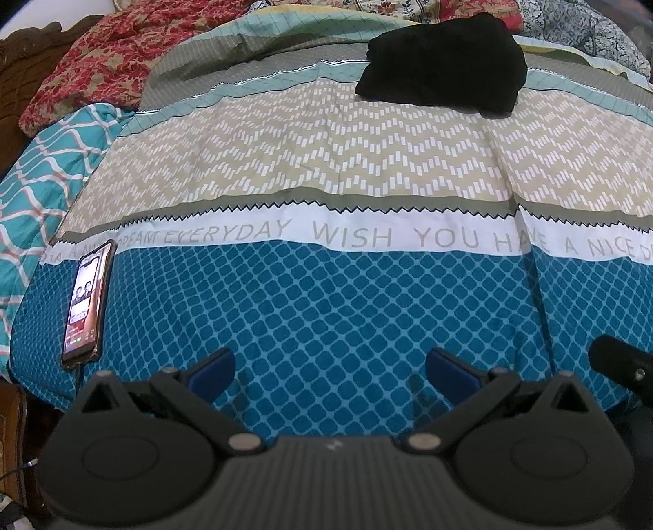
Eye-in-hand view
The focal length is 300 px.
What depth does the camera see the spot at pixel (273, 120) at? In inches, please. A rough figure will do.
14
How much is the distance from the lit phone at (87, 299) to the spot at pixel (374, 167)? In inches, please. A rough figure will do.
14
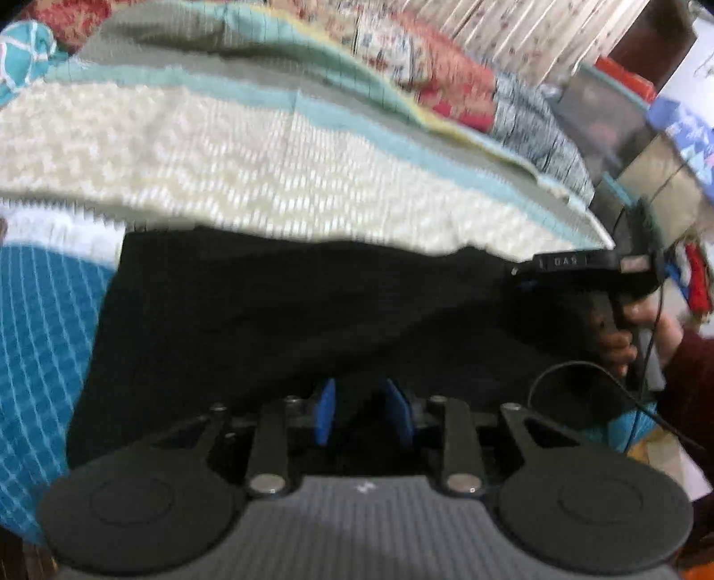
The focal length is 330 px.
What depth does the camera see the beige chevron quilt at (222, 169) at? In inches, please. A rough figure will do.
11
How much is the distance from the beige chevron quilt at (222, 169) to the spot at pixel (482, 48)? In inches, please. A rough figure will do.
57
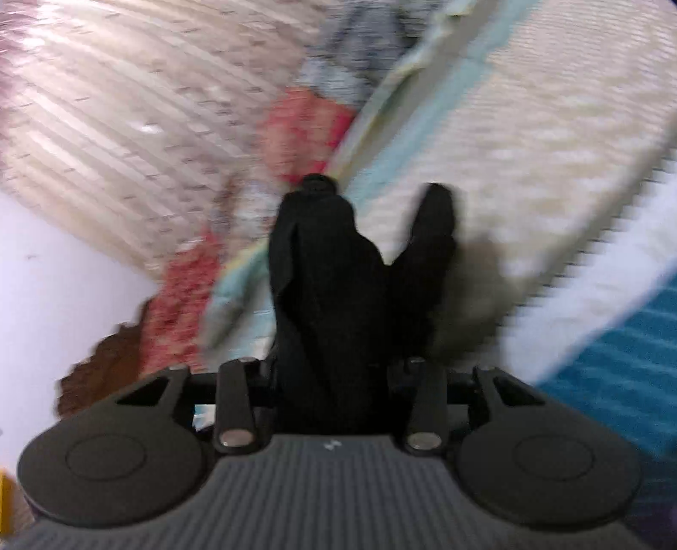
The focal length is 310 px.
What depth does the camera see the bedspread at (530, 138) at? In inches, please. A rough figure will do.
9
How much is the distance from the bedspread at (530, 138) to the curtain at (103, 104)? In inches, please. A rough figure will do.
72
